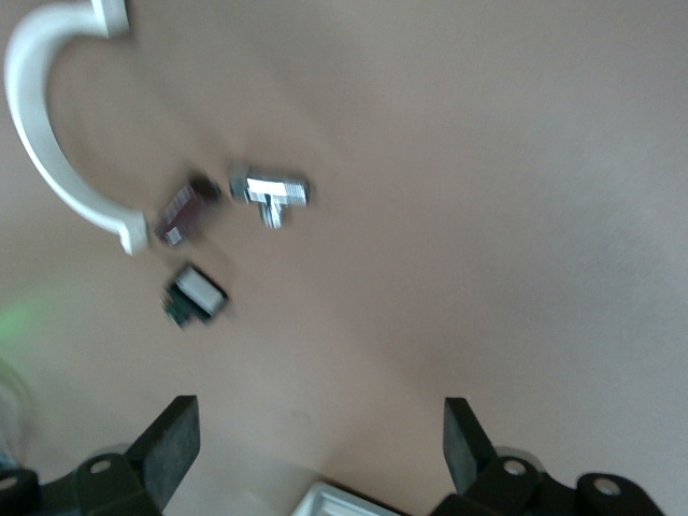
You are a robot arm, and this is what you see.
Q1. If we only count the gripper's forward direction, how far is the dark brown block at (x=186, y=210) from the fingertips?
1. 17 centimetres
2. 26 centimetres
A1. 1

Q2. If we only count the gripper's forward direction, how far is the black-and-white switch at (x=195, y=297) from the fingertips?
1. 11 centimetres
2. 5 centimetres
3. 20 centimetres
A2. 3

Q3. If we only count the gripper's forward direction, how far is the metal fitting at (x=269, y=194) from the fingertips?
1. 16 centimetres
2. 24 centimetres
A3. 1

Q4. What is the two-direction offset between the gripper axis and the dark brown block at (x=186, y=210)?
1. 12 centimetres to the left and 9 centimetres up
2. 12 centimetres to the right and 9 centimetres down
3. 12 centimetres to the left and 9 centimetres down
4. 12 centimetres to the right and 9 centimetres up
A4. 1

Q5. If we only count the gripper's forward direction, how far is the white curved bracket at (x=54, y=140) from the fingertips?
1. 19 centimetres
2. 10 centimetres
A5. 1

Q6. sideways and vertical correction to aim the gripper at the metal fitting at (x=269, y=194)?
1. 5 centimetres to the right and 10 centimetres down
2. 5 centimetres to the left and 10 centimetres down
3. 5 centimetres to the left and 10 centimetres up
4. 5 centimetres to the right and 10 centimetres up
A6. 3

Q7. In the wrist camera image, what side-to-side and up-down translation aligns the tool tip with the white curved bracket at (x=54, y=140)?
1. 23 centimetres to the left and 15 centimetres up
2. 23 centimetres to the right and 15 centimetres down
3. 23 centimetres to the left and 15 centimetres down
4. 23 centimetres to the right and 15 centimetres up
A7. 1

